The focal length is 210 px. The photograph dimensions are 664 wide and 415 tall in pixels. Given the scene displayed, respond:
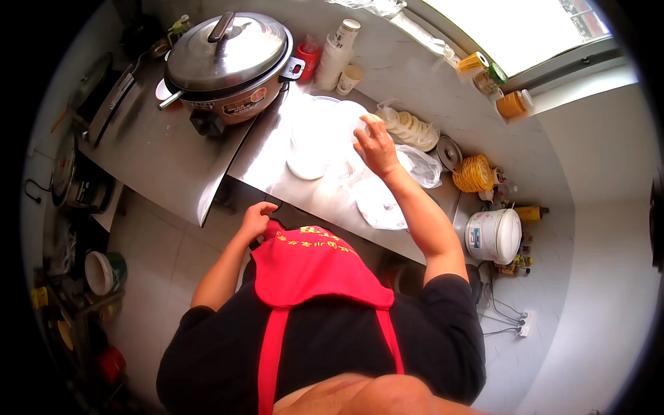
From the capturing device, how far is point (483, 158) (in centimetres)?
88.3

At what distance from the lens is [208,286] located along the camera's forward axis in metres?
0.375

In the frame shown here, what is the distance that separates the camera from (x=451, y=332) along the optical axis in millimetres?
223

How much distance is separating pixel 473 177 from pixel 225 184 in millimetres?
1392

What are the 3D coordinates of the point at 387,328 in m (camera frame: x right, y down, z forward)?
(0.053, 0.134, 0.232)

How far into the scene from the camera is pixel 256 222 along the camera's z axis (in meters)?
0.518

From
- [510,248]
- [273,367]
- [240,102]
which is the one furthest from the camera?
[510,248]

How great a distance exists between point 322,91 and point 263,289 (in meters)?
0.881

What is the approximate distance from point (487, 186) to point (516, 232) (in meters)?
0.271

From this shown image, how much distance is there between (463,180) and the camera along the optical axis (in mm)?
896

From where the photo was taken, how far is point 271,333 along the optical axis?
0.196 metres

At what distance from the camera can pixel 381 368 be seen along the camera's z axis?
0.583ft

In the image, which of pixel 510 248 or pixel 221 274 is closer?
pixel 221 274

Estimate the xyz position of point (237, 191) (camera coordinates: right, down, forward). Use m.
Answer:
(-0.683, -0.176, 1.241)

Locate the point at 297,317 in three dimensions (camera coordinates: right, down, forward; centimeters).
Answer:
(-5.4, 11.5, 22.5)

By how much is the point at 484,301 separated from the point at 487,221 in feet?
2.020

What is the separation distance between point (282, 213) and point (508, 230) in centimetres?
124.1

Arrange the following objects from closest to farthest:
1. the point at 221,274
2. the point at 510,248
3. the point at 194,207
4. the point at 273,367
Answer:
the point at 273,367 < the point at 221,274 < the point at 194,207 < the point at 510,248

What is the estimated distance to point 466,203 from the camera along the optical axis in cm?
102.0

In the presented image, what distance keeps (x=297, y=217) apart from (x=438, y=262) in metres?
0.990

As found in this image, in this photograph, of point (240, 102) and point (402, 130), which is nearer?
point (240, 102)

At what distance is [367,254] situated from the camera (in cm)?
165.8
